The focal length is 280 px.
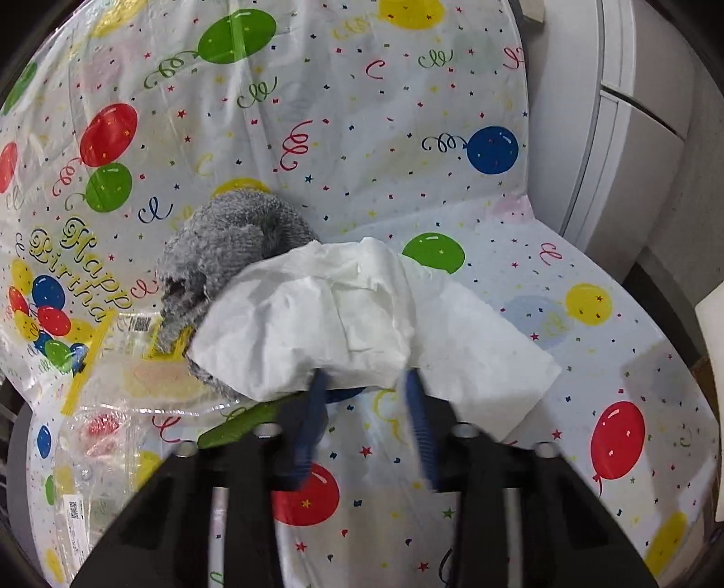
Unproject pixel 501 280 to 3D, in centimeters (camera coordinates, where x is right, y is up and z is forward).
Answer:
(10.1, 2.0, 18.8)

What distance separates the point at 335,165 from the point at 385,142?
41 mm

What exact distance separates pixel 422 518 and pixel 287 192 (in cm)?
21.5

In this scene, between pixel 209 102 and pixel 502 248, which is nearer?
pixel 209 102

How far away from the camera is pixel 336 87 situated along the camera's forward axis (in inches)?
5.61

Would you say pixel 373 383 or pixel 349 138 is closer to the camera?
pixel 373 383

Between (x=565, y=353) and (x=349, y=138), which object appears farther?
(x=349, y=138)

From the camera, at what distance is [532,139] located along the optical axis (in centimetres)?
34.6

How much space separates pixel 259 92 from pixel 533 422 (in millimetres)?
255

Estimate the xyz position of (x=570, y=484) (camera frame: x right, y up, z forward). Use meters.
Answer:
(0.055, -0.048, 0.048)

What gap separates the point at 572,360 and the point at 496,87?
0.211 meters

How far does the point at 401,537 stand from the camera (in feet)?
0.312

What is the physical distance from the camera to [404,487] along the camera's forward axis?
11.3cm

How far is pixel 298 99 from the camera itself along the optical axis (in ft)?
0.464

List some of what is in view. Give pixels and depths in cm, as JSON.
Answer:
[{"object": "crumpled white tissue", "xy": [343, 316], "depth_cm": 13.2}, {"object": "grey fuzzy cloth", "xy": [226, 244], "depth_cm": 13.4}, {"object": "balloon-print plastic sheet", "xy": [532, 467], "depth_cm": 6.0}]

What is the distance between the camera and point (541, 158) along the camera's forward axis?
35.0cm

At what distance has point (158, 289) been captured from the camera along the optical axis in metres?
0.181

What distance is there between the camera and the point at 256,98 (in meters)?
0.132
